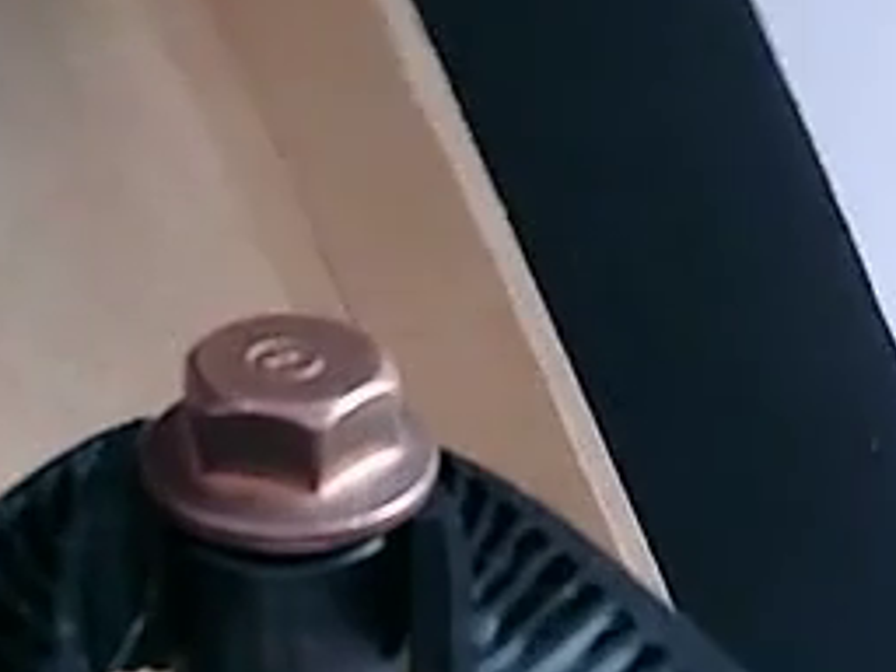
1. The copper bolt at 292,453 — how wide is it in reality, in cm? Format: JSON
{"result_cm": 2.1}
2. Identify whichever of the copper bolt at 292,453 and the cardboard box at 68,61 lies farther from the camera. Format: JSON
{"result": "cardboard box"}
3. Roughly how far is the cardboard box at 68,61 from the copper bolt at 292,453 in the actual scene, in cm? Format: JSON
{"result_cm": 14.9}
